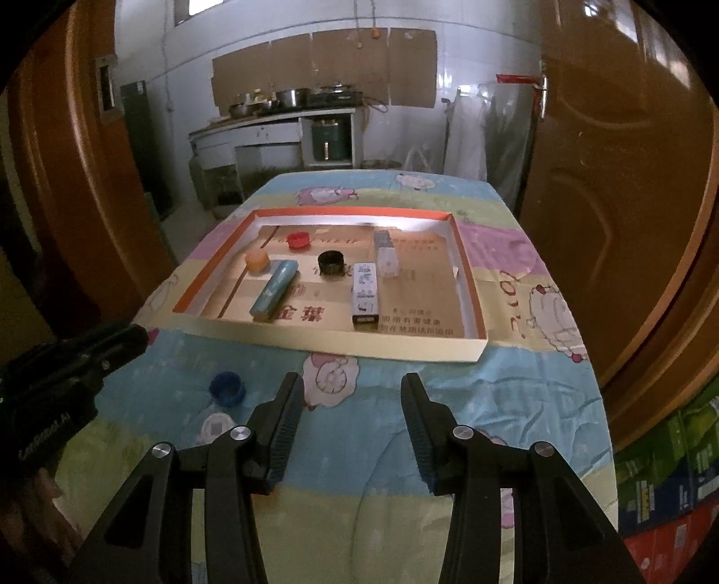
Now determine: the white disc at column 217, row 426 or the kitchen bench at column 274, row 130, which is farther from the camera?
kitchen bench
Now determine: the spot at pixel column 353, row 209 or the pastel cartoon cloth at column 517, row 404, which is farther from the camera?
spot at pixel column 353, row 209
Now determine: the blue cap at column 227, row 387 or the spot at pixel column 446, row 101, which is farther from the camera?
spot at pixel column 446, row 101
Now determine: the spot at pixel column 255, row 315 or the spot at pixel column 460, row 107, which is farther from the camera?
spot at pixel column 460, row 107
Now determine: the spot at pixel column 457, row 267 or the spot at pixel column 404, row 121, which is farther from the camera?
spot at pixel column 404, row 121
need distance the white disc at column 217, row 426 to the pastel cartoon cloth at column 517, row 404
I need it in cm. Leave out the unit.
23.8
Checking: how far is the kitchen bench at column 274, row 130 from the blue cap at column 227, row 387? I need it in cm. Leave out the unit.
170.9
